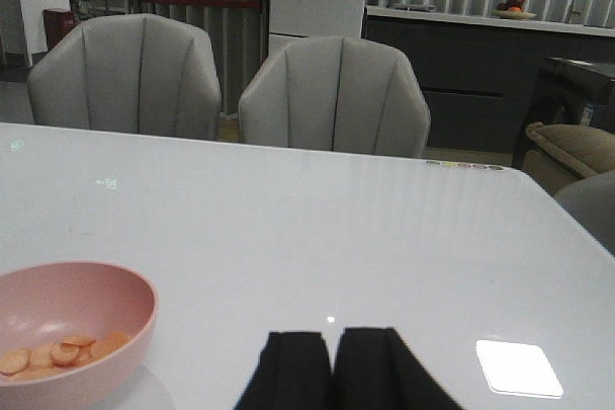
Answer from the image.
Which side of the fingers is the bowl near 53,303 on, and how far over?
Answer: It's 20.6cm to the left.
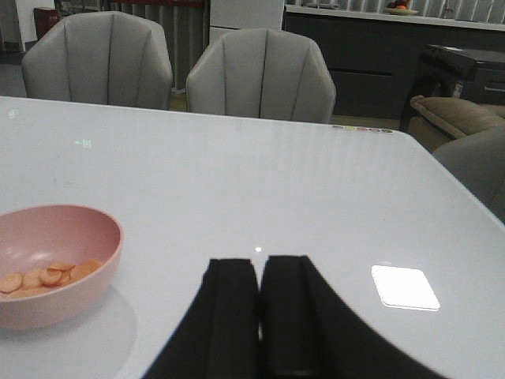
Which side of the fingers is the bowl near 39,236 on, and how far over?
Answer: It's 20.7cm to the left.
